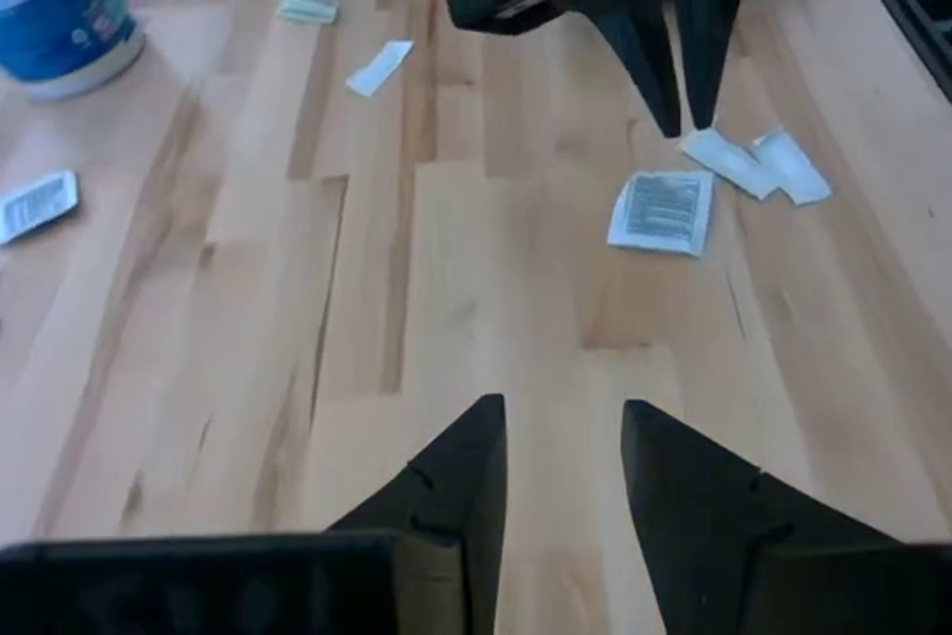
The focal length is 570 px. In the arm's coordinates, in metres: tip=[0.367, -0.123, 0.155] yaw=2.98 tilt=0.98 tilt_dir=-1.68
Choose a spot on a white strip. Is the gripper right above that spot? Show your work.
White strip: pixel (369, 78)
Where the gripper would land: (574, 581)
Error right in the picture ≈ -0.127 m
Error up in the picture ≈ 0.331 m
Picture right, in the arm's axes = (cos(yaw), sin(yaw)) = (cos(2.98), sin(2.98)) = (-0.987, 0.161)
Picture up, in the arm's axes = (-sin(yaw), cos(yaw)) = (-0.161, -0.987)
Move = error right × picture right + error up × picture up = -0.127 × (-0.987, 0.161) + 0.331 × (-0.161, -0.987) = (0.072, -0.347) m
Target = tip + move = (0.367, -0.123) + (0.072, -0.347) = (0.439, -0.470) m
Length of the move = √(0.072² + (-0.347)²) = 0.354 m
Lined up (within 0.02 m)? 0.354 ≥ 0.02, so no
